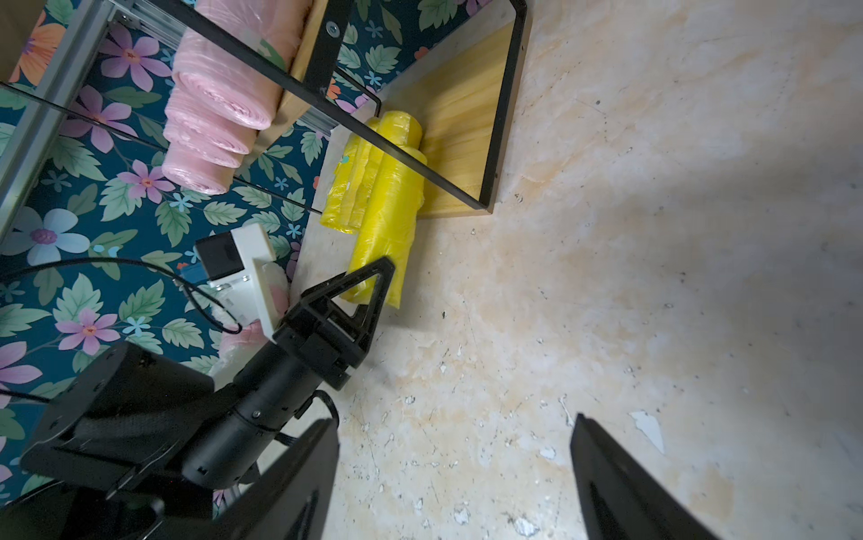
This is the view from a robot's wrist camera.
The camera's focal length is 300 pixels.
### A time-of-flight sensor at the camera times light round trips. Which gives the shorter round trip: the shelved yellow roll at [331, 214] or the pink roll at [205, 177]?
The pink roll.

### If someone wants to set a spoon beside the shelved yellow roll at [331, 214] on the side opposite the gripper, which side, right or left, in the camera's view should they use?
Left.

